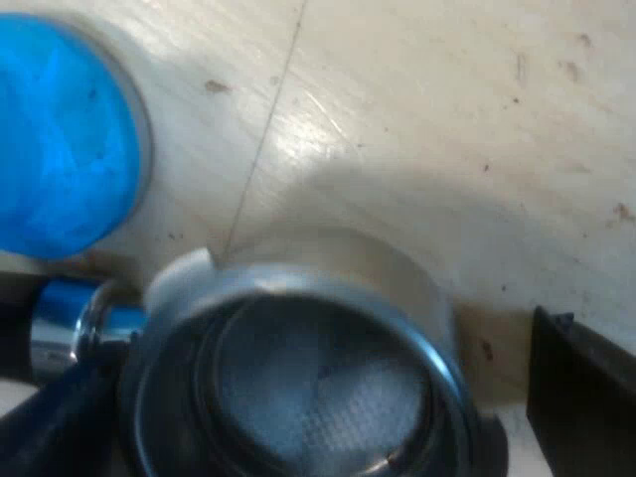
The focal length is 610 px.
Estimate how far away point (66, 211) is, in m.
0.12
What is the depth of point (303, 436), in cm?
12.1
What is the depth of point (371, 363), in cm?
11.7
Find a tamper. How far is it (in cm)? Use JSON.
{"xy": [60, 139], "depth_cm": 11.2}
